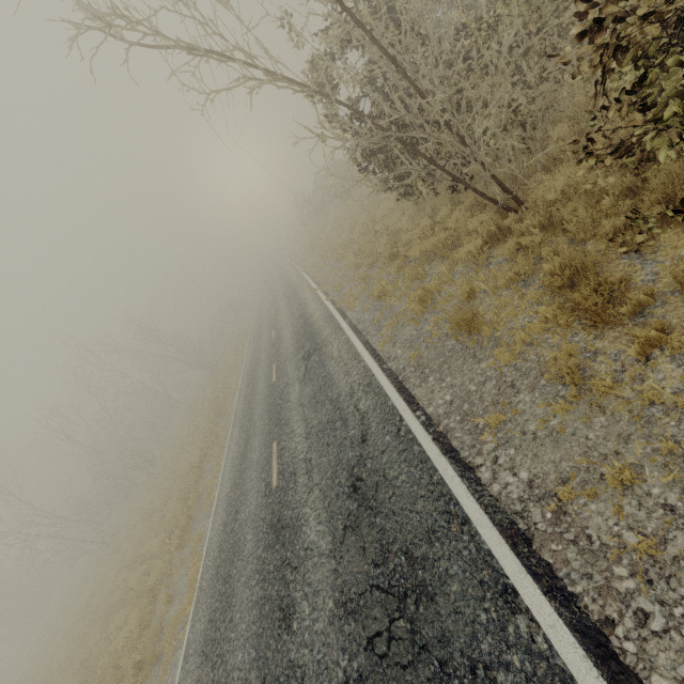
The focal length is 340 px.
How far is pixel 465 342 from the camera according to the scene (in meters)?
5.77

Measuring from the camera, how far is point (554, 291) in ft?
15.8

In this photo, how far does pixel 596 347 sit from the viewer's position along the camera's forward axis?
3.85m

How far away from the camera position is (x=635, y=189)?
15.7 feet

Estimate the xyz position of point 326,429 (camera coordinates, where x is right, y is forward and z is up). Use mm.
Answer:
(-344, 7586, -1932)

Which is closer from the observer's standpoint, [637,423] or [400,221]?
[637,423]

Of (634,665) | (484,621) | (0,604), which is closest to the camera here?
(634,665)

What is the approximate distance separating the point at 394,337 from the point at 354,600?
5.09 meters

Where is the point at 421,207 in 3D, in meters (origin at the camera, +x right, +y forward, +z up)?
(2.60, 11.19, 4.39)

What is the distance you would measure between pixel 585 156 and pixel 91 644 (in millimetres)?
20865

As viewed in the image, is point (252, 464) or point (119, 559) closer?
point (252, 464)

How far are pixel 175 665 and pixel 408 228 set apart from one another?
1268 centimetres

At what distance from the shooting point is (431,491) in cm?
439

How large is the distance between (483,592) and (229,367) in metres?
25.4

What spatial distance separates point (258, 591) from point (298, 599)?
4.71 feet

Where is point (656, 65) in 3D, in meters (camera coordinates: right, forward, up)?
(2.89, 3.14, 2.54)

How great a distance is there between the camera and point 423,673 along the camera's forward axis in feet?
10.5

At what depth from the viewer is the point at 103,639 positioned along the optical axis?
13.2 metres

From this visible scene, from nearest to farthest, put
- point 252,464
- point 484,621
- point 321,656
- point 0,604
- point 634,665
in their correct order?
point 634,665
point 484,621
point 321,656
point 252,464
point 0,604

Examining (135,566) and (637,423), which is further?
(135,566)

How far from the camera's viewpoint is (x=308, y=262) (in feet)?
86.6

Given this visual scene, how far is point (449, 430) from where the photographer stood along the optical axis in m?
4.92
